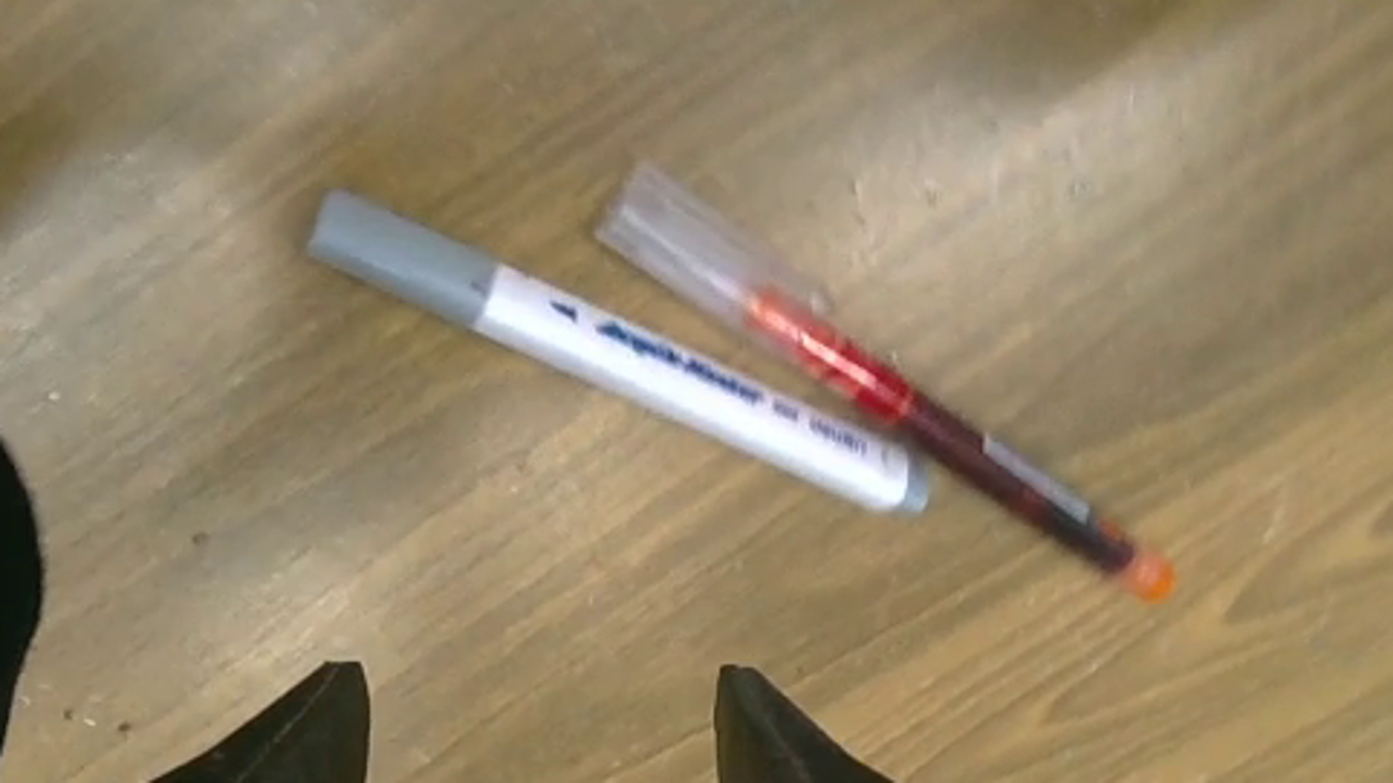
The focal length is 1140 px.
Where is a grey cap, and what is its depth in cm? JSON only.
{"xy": [391, 252], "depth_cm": 19.0}
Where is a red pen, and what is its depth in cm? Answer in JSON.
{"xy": [660, 229], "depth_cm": 19.6}
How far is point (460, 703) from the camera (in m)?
0.237
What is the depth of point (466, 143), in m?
0.188
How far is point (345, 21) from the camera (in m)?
0.178
